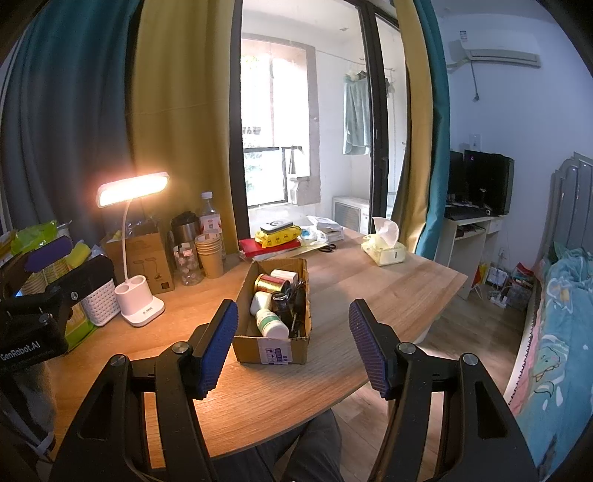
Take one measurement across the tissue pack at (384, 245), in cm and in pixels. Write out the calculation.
True size ≈ 12.5 cm
Endpoints: (376, 264), (396, 223)
Size in the image = sqrt((396 - 376)^2 + (264 - 223)^2) = 46 px
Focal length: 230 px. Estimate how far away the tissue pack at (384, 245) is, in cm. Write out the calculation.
Distance = focal length * true size / size in the image = 230 * 12.5 / 46 = 62.5 cm
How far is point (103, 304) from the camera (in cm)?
38.3
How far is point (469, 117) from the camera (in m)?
1.343
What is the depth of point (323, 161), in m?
2.515
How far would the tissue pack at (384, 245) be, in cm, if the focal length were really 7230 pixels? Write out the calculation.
Distance = focal length * true size / size in the image = 7230 * 12.5 / 46 = 1964.7 cm
